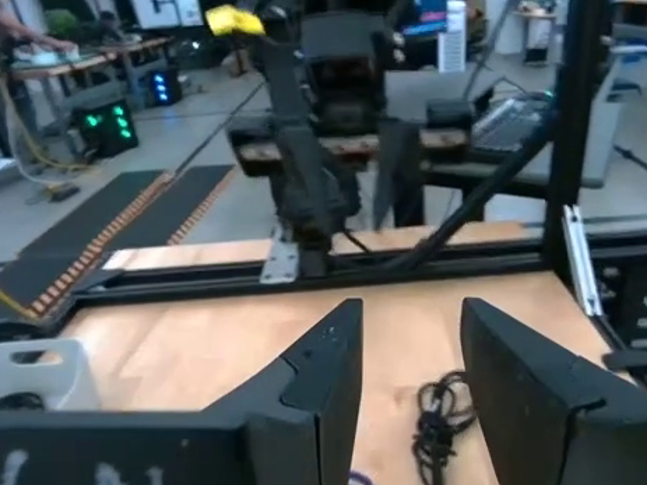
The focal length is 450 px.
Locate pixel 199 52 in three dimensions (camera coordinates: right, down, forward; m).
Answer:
(-1.684, -2.604, 6.415)

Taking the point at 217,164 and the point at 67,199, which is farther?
the point at 217,164

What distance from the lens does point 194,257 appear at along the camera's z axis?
82.7 centimetres

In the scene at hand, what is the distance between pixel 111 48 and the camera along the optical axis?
17.229 ft

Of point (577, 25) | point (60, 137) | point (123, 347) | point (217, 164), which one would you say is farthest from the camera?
point (60, 137)

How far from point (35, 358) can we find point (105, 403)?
0.092m

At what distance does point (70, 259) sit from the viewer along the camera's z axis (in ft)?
8.951

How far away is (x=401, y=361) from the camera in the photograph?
0.538 meters

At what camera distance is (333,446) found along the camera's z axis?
0.070 meters

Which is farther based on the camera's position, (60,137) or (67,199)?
(60,137)

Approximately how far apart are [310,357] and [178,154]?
4578 mm

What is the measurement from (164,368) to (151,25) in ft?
21.217

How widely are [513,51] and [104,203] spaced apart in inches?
182.88

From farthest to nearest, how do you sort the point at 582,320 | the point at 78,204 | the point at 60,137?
the point at 60,137
the point at 78,204
the point at 582,320

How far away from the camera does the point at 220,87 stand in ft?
21.672

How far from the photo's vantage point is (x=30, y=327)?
0.645 m

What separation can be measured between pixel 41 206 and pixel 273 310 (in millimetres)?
3543

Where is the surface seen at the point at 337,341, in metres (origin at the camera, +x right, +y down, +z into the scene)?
(0.003, 0.018, 0.081)

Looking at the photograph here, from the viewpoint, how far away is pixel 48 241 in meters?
3.007

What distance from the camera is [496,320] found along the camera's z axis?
0.089 meters

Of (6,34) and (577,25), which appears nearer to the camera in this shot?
(577,25)

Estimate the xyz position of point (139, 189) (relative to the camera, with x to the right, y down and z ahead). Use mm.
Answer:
(-1415, -410, 3665)

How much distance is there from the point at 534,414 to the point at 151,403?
544 millimetres
